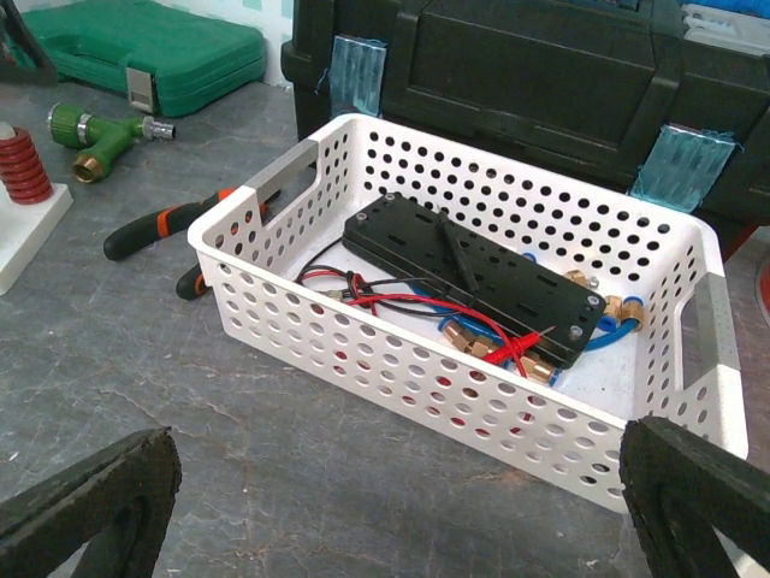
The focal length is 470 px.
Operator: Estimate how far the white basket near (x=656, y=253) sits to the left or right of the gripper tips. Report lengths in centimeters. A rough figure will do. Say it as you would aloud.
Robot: right by twenty centimetres
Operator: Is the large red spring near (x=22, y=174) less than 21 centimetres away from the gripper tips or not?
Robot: no
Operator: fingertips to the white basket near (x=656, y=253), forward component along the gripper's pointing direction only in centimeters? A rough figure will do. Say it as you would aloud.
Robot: twenty-six centimetres
